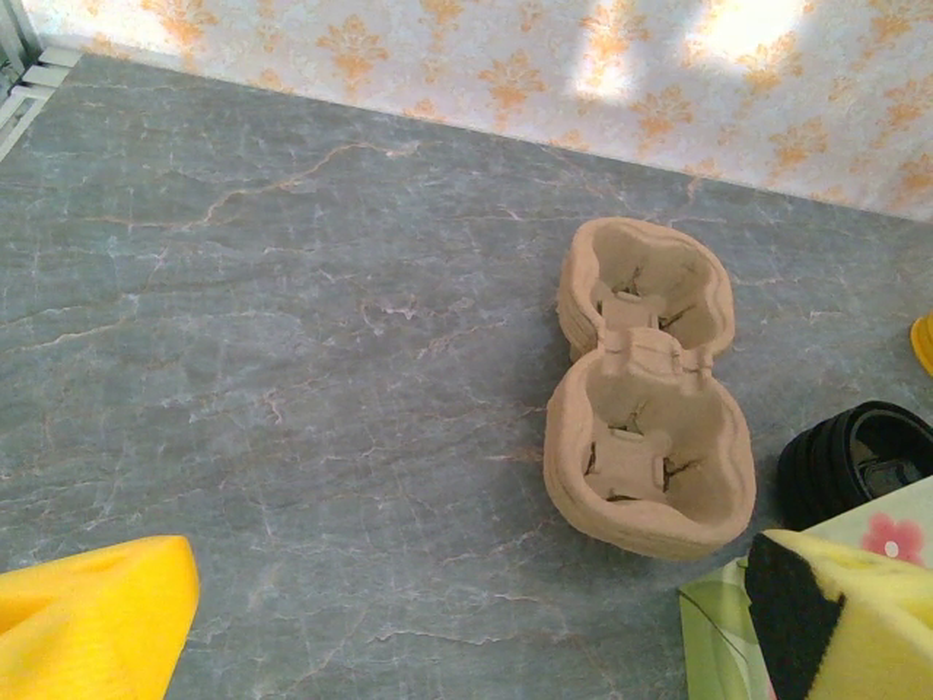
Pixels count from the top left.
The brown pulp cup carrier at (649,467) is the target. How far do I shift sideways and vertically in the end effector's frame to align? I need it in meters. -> right by 0.106 metres, down by 0.133 metres
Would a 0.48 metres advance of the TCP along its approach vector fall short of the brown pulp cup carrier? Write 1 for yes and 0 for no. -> 0
